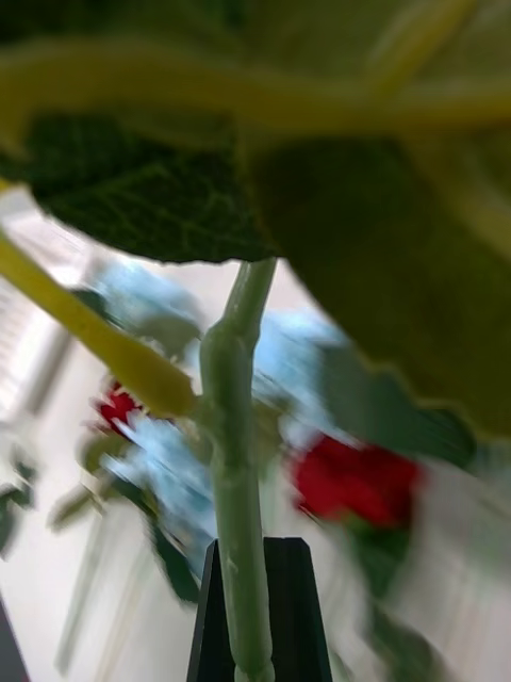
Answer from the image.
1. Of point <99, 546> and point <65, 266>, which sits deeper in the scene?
Point <65, 266>
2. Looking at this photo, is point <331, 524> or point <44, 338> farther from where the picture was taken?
Point <44, 338>
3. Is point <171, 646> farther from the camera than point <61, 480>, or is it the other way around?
Point <61, 480>
